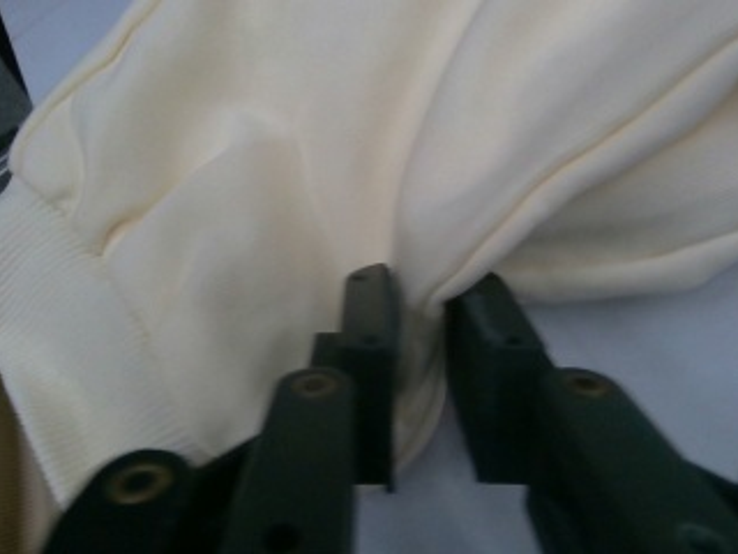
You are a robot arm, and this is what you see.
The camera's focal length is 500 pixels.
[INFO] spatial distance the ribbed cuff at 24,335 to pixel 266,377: 81 mm.
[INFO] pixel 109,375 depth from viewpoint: 129 mm.
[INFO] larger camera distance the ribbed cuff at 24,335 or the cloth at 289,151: The ribbed cuff.
